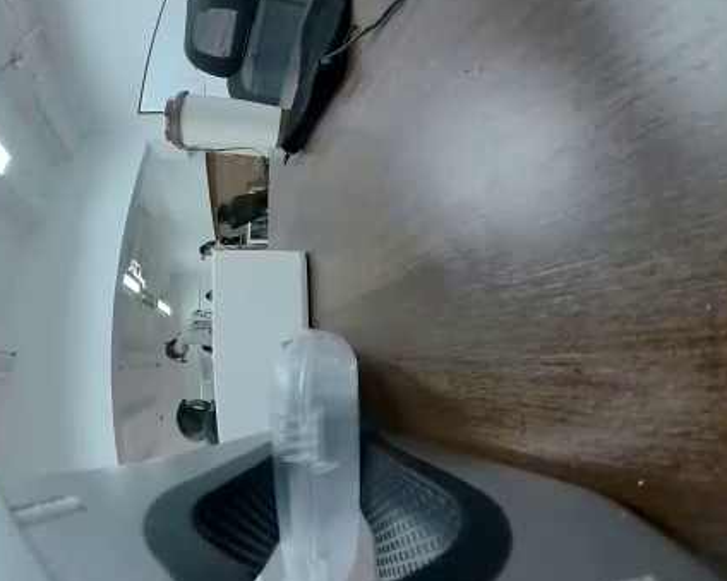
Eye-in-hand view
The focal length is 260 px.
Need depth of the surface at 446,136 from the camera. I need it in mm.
It's roughly 77 millimeters from the lens.
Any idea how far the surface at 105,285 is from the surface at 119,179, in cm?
That's roughly 130 centimeters.
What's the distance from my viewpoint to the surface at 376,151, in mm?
117 millimeters from the camera.
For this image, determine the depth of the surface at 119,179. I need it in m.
It's roughly 2.12 meters from the lens.
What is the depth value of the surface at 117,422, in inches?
Roughly 65 inches from the viewpoint.
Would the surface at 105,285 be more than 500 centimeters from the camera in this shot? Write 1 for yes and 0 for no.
0
